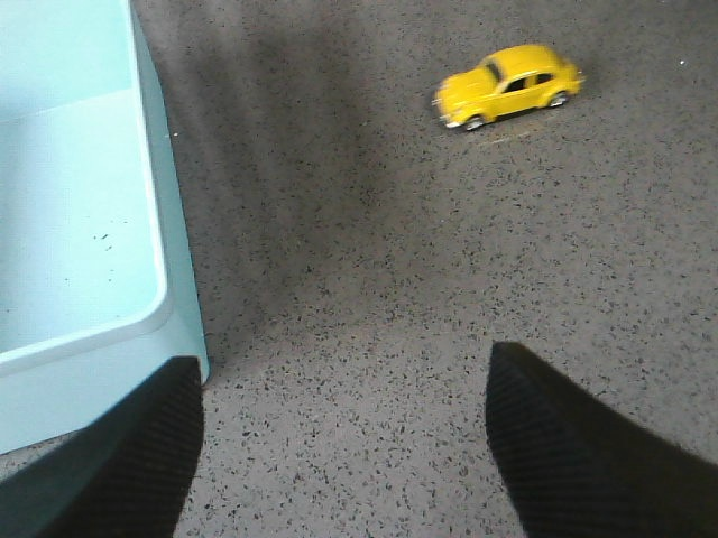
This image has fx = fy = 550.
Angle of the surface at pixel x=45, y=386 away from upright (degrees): 4
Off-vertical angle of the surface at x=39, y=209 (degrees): 89
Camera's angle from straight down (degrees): 33
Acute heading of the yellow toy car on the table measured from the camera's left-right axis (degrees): 14
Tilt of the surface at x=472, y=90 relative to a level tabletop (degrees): 11
